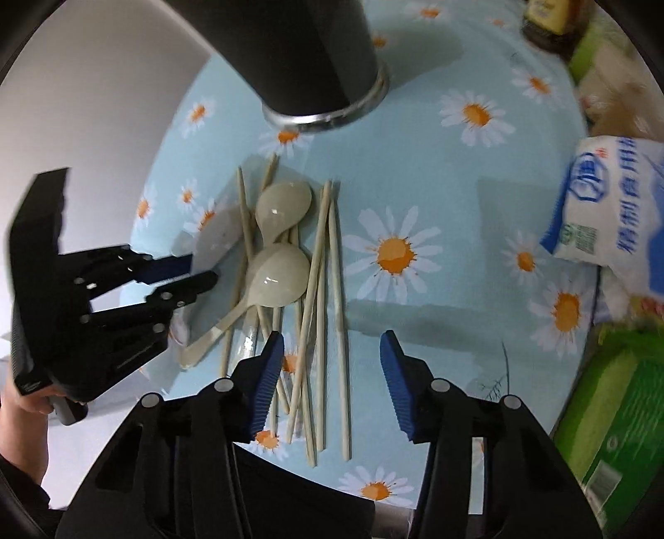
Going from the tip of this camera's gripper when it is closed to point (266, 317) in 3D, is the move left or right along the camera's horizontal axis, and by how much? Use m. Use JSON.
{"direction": "left", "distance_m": 0.050}

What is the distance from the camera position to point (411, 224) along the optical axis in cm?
16.6

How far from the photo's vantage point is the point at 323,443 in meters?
0.174

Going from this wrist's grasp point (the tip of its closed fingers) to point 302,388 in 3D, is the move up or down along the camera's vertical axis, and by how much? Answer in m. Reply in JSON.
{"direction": "down", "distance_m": 0.051}

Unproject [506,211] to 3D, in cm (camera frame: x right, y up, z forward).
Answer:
(12.5, 4.5, 14.5)

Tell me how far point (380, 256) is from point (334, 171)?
2.95 inches

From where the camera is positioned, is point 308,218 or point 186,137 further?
point 186,137

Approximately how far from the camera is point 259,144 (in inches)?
8.24

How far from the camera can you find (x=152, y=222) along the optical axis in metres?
0.252

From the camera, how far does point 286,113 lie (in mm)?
192

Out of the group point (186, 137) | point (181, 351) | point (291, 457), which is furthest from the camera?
point (186, 137)

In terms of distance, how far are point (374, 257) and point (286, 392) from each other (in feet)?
0.408

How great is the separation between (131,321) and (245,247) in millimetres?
110

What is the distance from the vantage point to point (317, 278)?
0.181 metres

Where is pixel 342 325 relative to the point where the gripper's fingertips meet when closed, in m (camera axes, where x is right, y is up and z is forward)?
(0.008, 0.001, 0.047)

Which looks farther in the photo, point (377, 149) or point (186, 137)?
point (186, 137)

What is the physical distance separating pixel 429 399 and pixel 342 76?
202mm

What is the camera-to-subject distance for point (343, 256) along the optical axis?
0.179 metres

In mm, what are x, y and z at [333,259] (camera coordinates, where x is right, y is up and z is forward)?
(3, 11, 180)

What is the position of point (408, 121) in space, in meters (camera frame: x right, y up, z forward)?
(0.063, 0.122, 0.170)

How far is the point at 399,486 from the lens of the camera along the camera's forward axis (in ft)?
0.496

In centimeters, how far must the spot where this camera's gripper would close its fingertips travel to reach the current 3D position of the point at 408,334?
6.1

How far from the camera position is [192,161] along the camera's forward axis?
237mm

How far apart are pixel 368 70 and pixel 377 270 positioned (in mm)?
163

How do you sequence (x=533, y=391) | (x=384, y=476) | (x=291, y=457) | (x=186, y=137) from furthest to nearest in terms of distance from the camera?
(x=186, y=137), (x=291, y=457), (x=384, y=476), (x=533, y=391)

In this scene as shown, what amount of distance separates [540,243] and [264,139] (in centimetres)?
24.6

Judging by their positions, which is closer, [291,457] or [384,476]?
[384,476]
